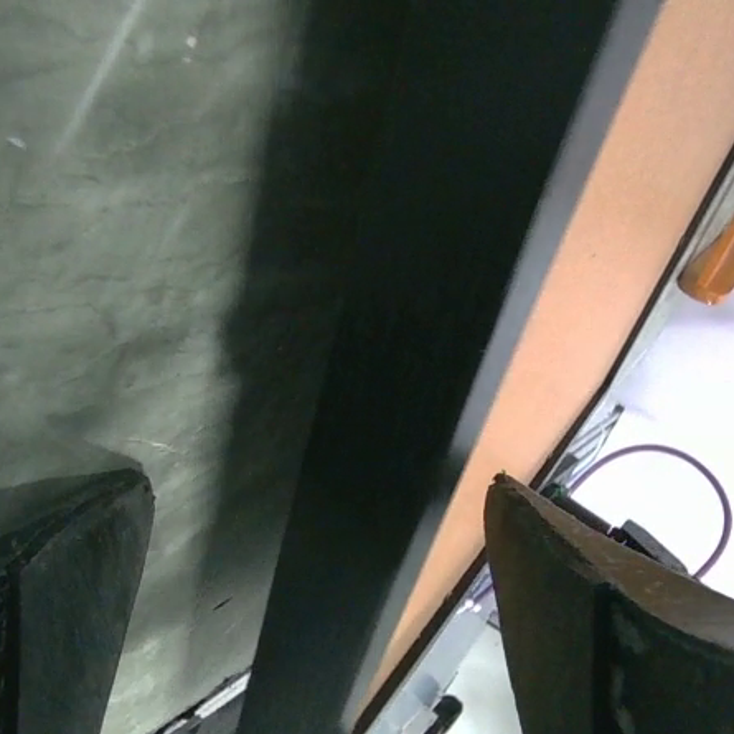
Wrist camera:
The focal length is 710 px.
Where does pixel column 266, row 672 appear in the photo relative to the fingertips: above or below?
Below
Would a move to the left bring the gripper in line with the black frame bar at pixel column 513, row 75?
No
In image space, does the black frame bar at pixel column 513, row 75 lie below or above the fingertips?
Above
